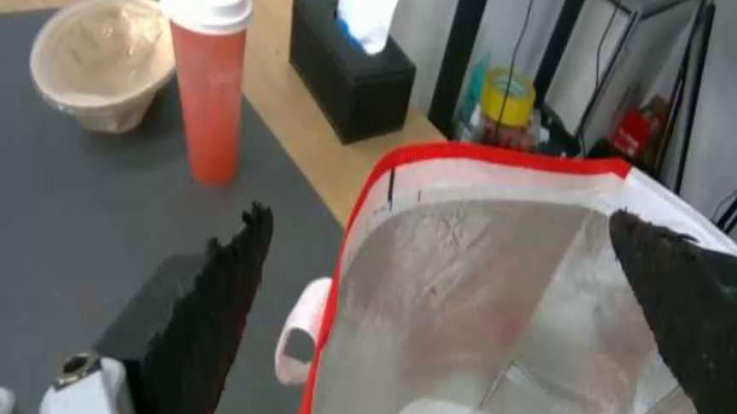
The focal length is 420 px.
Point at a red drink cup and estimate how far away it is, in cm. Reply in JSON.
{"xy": [207, 86], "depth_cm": 45.3}
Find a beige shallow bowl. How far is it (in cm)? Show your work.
Position in the image: (94, 59)
Opposite edges: (51, 16), (159, 92)
Apparent size = sqrt((159 - 51)^2 + (92 - 16)^2) = 132 px
Physical size ≈ 15.9 cm
Depth = focal length * physical size / apparent size = 420 * 15.9 / 132 = 50.6 cm
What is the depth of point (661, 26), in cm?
183.8
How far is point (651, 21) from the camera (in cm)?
165.1
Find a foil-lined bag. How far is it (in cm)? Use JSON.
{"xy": [478, 172], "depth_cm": 22.3}
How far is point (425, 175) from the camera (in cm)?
21.7
